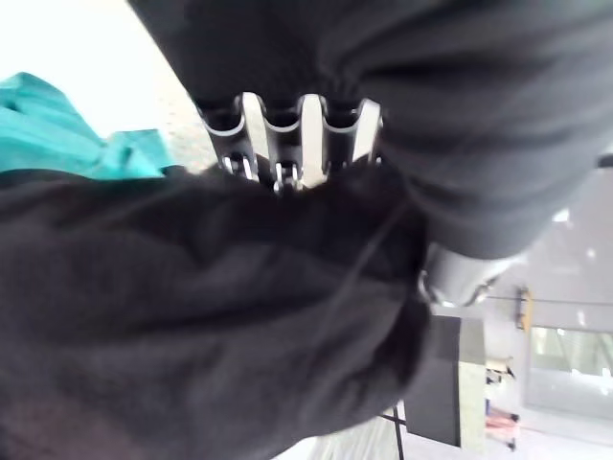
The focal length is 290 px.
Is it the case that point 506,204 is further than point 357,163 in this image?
No

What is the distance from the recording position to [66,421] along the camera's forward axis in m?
0.089

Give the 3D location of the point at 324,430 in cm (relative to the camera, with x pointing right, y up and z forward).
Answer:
(0.3, -6.9, 10.5)

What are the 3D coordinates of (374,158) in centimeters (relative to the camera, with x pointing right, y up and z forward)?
(2.3, 3.0, 10.9)

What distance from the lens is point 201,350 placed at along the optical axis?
0.091 metres

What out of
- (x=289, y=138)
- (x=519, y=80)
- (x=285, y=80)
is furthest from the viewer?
(x=289, y=138)

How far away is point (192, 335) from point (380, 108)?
84 mm

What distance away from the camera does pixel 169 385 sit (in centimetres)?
8.9

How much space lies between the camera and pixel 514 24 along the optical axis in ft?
0.131

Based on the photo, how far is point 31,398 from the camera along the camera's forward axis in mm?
87

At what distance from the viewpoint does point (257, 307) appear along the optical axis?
0.095 metres

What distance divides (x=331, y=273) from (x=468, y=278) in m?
0.040

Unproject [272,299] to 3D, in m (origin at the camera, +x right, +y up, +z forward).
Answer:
(-0.014, -0.020, 0.096)

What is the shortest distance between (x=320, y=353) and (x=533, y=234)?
0.220ft

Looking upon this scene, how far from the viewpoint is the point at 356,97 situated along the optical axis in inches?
2.49

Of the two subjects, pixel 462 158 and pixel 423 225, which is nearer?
pixel 462 158

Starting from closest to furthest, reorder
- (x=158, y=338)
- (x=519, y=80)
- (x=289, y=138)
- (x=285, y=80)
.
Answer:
(x=519, y=80), (x=285, y=80), (x=158, y=338), (x=289, y=138)

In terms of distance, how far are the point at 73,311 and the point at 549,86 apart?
0.136 m

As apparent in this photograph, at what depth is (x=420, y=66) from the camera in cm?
5.0

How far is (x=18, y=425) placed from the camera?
0.086 meters

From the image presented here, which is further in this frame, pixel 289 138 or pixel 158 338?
pixel 289 138

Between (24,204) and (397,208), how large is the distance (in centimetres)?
14.2
